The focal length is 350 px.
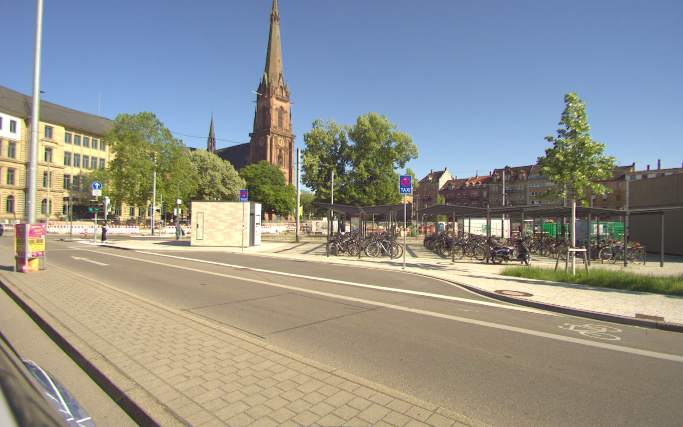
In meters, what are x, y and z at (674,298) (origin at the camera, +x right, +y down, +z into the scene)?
(7.54, 1.85, 7.90)

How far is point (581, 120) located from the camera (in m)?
11.5

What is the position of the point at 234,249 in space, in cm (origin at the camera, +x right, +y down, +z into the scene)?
(-622, 219, 2163)

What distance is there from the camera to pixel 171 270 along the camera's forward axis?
11.6m

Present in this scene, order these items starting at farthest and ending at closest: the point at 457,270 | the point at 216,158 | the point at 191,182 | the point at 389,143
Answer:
the point at 216,158 → the point at 191,182 → the point at 389,143 → the point at 457,270

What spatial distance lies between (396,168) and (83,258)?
52.0m

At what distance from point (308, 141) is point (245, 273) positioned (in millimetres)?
51944

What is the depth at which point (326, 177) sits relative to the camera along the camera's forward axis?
202ft

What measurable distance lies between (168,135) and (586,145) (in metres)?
67.9

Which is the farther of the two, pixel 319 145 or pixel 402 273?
pixel 319 145

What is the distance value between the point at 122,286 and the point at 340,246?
35.1ft

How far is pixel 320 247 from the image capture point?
2414 cm

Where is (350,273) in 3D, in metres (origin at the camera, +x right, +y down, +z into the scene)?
(0.44, 1.88, 11.27)

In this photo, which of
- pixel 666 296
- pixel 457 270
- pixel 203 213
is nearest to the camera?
pixel 666 296

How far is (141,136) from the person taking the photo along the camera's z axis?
61166 mm

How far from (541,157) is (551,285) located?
15.2 ft

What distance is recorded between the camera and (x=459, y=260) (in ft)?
55.5

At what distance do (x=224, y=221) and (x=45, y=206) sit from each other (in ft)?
207

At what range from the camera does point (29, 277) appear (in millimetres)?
8582

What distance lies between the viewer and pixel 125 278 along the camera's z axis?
934 cm

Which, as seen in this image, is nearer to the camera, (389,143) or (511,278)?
(511,278)

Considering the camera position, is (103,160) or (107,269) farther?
(103,160)

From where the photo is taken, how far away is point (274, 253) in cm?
1853
